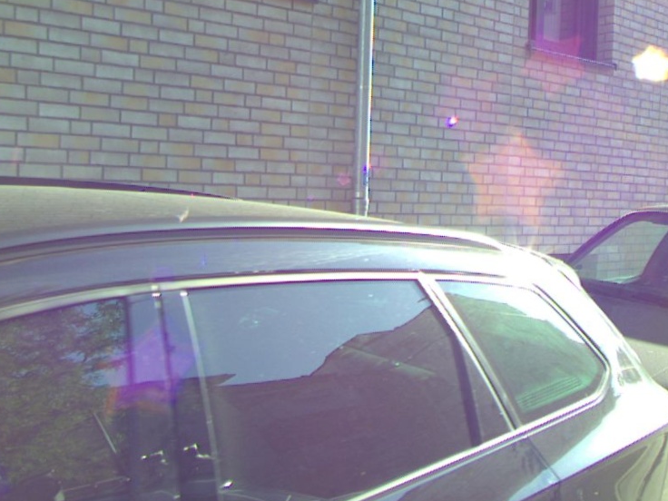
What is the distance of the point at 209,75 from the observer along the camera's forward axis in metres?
5.43

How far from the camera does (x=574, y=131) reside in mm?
8143

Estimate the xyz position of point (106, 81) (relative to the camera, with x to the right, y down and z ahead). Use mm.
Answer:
(-1290, -920, 4976)

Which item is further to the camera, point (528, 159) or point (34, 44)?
point (528, 159)

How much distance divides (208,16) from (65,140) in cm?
123

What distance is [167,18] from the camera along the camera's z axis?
17.1ft

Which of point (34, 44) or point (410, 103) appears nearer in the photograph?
point (34, 44)

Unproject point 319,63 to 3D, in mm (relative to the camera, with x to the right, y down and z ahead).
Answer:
(-107, -1213, 6046)

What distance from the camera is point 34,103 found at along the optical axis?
4.70 metres

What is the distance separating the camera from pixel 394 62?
6.48 meters

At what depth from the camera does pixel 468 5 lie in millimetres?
7028

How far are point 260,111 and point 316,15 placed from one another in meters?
0.79

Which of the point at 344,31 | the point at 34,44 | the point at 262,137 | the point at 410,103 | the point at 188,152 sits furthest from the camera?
the point at 410,103

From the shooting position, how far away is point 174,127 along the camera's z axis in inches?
209

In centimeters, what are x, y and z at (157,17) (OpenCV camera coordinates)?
(-104, -131, 516)

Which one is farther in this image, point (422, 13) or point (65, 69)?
point (422, 13)

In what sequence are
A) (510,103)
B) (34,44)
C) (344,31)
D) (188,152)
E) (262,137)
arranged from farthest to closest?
(510,103)
(344,31)
(262,137)
(188,152)
(34,44)

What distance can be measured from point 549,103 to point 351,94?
2350 mm

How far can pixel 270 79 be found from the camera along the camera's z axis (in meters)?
5.73

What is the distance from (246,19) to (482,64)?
7.64 feet

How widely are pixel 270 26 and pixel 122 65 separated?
1.12 meters

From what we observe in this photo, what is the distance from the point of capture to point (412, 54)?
6.62m

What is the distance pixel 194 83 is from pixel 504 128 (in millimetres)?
3080
